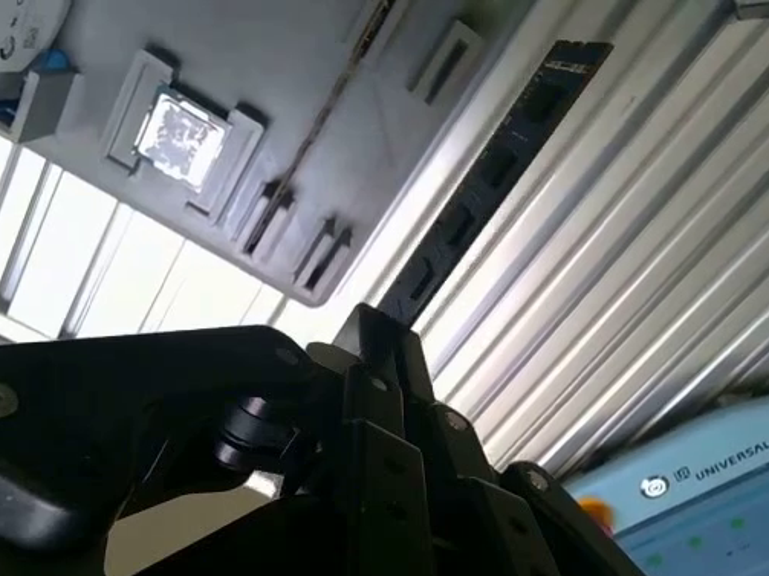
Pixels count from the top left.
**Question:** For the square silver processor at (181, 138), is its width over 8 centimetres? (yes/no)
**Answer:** no

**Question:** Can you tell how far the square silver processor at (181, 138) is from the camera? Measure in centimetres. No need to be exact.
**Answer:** It's about 29 centimetres away.

